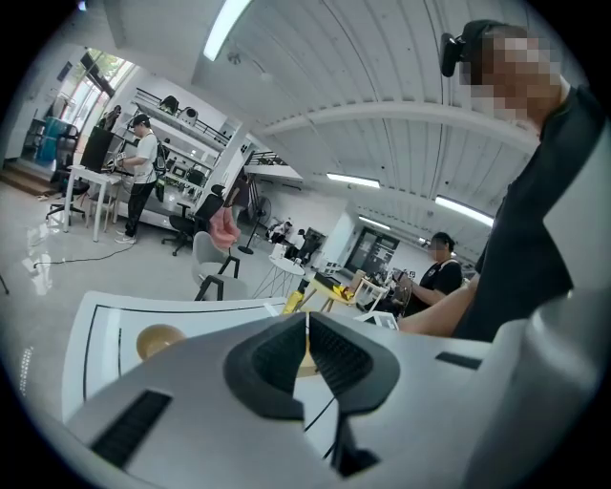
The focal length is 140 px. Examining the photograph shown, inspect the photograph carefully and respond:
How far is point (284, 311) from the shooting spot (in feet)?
1.80

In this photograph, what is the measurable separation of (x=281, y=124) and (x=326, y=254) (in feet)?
12.40

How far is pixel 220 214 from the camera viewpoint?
2526 millimetres

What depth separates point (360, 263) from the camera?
15.670 ft

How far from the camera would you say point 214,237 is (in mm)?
2135

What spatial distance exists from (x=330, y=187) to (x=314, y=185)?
24.45 inches

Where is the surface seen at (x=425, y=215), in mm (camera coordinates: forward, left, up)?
(3029, -3028, 674)

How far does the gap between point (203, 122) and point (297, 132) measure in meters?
6.06

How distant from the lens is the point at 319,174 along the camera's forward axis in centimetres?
416.2

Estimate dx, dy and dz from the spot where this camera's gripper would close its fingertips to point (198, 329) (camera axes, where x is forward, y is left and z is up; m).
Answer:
(0.201, 0.311, -0.191)

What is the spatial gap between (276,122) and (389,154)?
2285mm

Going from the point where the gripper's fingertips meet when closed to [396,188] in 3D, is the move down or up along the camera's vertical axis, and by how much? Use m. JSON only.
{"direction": "up", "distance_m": 1.225}

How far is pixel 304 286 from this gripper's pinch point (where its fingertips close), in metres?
0.45

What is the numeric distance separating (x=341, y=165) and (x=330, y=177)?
38.8 centimetres

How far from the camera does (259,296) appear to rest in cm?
197.0

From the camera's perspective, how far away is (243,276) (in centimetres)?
226.8

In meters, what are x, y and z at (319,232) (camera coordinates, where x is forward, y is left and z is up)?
(4.761, -0.434, 0.309)

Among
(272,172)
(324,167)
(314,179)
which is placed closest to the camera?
(324,167)

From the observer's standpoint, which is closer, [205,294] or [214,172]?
[205,294]

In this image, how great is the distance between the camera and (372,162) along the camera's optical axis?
2.41 m

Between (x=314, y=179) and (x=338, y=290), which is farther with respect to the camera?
(x=314, y=179)

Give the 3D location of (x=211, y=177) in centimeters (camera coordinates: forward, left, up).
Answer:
(239.1, 185.9, 127.0)

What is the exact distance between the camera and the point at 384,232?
4.58 meters

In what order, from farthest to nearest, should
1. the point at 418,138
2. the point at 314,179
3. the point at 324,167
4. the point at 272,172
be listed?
1. the point at 272,172
2. the point at 314,179
3. the point at 324,167
4. the point at 418,138

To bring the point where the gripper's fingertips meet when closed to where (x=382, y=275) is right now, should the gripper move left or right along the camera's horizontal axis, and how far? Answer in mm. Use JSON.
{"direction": "right", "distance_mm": 2149}

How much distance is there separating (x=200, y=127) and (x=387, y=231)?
9.17 meters

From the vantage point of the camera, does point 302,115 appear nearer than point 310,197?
Yes
